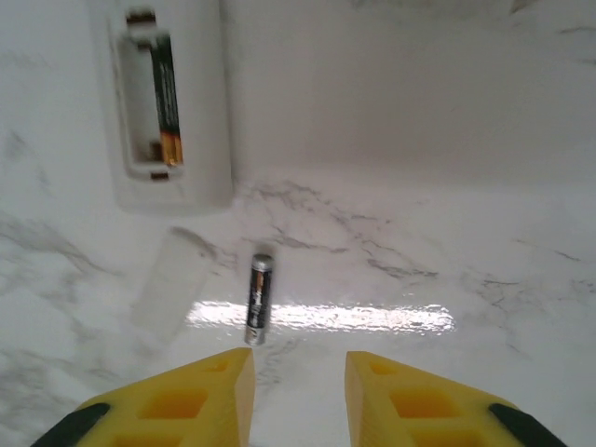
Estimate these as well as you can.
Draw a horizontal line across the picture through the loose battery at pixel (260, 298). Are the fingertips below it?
Yes
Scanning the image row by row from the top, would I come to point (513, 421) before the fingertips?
No
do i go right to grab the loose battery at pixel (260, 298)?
No
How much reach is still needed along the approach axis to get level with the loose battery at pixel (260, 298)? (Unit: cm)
Roughly 6.8 cm
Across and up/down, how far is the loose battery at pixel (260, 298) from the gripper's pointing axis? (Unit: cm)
Left: 1.8 cm and down: 2.7 cm
